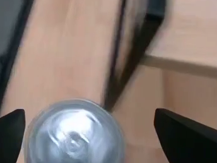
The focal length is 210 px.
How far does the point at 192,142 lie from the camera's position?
84 mm

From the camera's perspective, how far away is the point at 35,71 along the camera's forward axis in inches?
10.27

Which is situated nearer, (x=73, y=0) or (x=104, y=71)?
(x=104, y=71)

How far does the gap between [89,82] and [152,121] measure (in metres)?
0.089

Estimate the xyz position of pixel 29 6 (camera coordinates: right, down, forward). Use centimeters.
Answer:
(-12.3, -11.8, 30.4)

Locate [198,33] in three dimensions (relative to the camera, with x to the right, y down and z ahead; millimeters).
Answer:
(52, -28, 131)

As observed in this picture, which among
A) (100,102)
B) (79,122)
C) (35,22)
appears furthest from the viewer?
(35,22)

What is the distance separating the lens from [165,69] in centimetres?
12.9

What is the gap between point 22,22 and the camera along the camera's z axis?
28.9 centimetres

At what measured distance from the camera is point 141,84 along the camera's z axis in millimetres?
272

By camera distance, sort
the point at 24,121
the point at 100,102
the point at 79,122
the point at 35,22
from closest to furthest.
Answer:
the point at 24,121 → the point at 79,122 → the point at 100,102 → the point at 35,22

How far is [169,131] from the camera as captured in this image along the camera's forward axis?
9.9cm

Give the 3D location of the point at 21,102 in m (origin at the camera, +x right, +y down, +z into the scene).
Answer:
(-0.109, 0.026, 0.242)

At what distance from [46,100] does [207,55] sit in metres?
0.184

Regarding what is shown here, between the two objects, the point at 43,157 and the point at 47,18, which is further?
the point at 47,18

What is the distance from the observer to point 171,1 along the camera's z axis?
14.0cm

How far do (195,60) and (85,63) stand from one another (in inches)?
6.76

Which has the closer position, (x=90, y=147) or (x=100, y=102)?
(x=90, y=147)

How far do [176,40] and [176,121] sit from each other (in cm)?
5.4

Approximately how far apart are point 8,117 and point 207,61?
0.109 metres

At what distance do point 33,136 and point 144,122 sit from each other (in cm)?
16.3

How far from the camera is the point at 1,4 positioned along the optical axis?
1301 millimetres

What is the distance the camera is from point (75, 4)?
31.6cm
